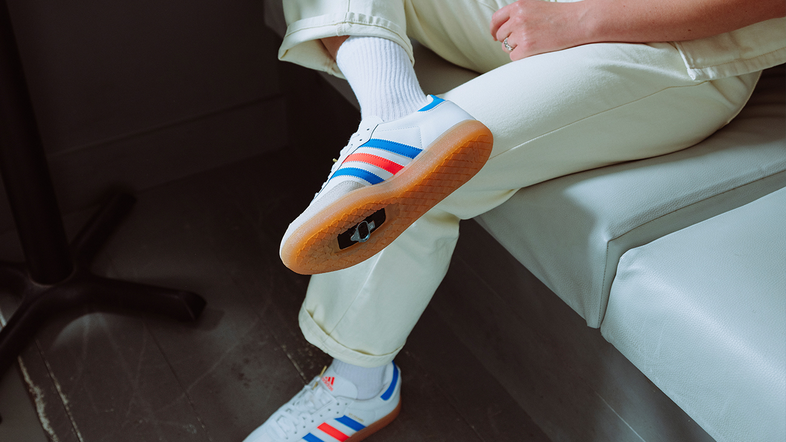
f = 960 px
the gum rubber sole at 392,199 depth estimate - 98.1 centimetres
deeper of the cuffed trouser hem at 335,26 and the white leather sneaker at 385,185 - the cuffed trouser hem
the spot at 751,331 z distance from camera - 93.3 centimetres
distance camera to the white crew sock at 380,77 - 111.1 centimetres
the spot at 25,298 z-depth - 147.3 centimetres
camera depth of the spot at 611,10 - 110.0 centimetres
